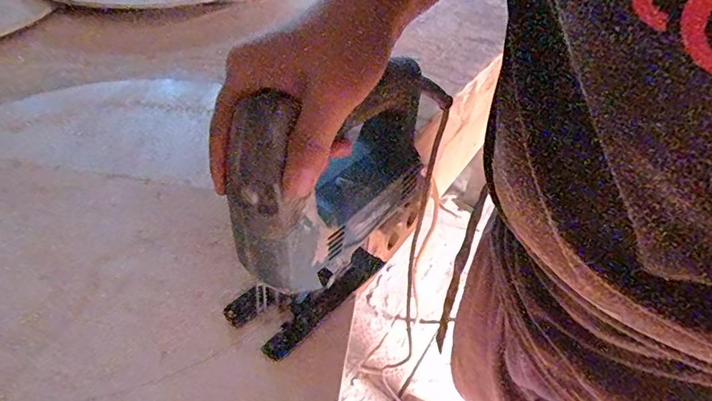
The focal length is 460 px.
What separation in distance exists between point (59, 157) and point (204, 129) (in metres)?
0.160

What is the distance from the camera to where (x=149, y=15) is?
0.834 metres

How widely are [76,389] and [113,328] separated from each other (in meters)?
0.050

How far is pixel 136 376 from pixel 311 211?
186 mm

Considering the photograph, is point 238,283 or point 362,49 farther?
point 238,283

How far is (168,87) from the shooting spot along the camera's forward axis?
2.159 ft

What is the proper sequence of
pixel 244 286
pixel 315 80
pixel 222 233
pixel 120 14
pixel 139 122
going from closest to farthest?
1. pixel 315 80
2. pixel 244 286
3. pixel 222 233
4. pixel 139 122
5. pixel 120 14

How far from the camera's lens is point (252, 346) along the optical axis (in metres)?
0.366

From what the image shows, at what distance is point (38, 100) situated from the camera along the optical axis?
0.602 m

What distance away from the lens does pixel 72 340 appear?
0.360 metres

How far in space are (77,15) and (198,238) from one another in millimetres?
622

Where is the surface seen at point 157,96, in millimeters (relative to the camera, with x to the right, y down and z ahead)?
(-274, -143, 635)

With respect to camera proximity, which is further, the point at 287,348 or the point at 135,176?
the point at 135,176

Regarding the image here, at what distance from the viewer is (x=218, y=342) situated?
0.368m

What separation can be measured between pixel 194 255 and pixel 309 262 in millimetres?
159

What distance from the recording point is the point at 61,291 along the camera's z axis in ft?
1.283

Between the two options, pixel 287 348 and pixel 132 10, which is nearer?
pixel 287 348

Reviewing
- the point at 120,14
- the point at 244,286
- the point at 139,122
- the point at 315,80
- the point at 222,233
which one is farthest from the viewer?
the point at 120,14

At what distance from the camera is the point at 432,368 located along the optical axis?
1201 millimetres

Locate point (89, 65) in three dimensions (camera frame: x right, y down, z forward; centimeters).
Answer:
(-41.8, -21.2, 72.3)

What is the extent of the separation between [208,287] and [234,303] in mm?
34

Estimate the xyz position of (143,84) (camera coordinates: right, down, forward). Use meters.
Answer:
(-0.305, -0.166, 0.660)

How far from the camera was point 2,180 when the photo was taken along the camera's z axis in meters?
0.477
